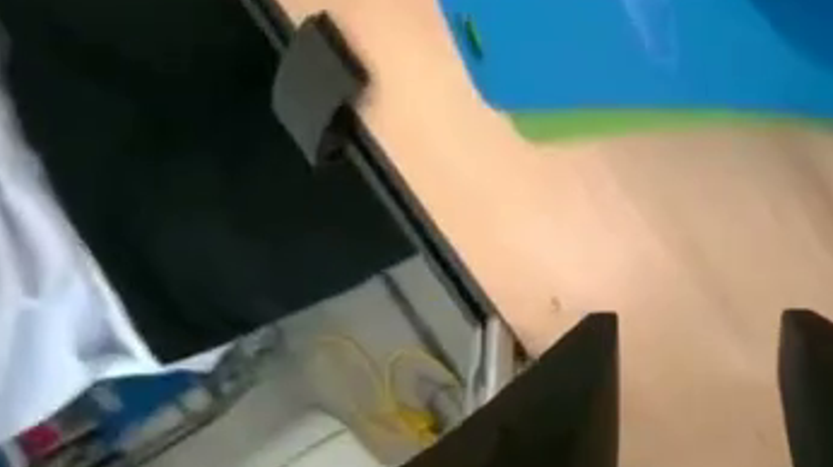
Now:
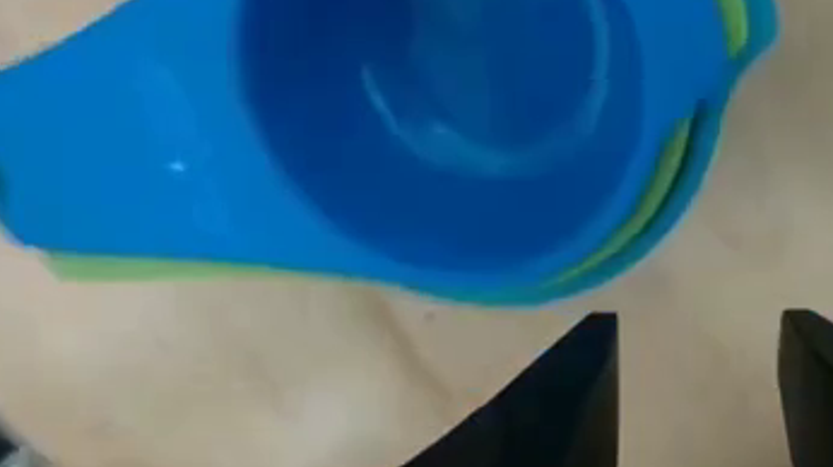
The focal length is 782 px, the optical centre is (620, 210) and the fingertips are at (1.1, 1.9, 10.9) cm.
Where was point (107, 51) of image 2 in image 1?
out of view
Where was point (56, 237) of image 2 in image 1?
[523, 98]
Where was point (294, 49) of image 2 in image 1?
out of view
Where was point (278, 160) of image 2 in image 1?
out of view
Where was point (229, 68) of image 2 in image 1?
out of view
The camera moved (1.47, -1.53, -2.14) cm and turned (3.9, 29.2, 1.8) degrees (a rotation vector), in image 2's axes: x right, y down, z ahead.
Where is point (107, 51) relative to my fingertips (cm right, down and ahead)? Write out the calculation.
Same point in image 1: out of view, so can't triangulate
Depth by eye ≈ 11.5 cm
Right of the camera ≈ -7.7 cm
Down from the camera ≈ -2.4 cm
From the fingertips = (right, down, depth) - fingertips = (-7.7, -2.4, 11.5) - (1.1, 1.9, 10.9) = (-8.8, -4.3, 0.6) cm
Between the fingers? no
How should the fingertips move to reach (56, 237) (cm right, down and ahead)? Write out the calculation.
Same point in image 1: (523, 98)
Lens distortion: small
Corrected for the turn = (523, 98) rotated by (-3.9, -29.2, -1.8) degrees = (45, 145)
Shift in y = 145 - 237 = -92 px
Pixels from centre = 145 - 210 = -65 px
Depth = (focal length · move down - pixels from centre · move ahead) / shift = (782 · (-1.53) - (-65) · (-2.14)) / (-92) = (-1196.46 - 139.1) / (-92) = -1335.56 / (-92) = 14.5 cm
Right of the camera ≈ -10.6 cm
Down from the camera ≈ 0.5 cm
From the fingertips = (right, down, depth) - fingertips = (-10.6, 0.5, 14.5) - (1.1, 1.9, 10.9) = (-11.7, -1.4, 3.6) cm
Between the fingers? no
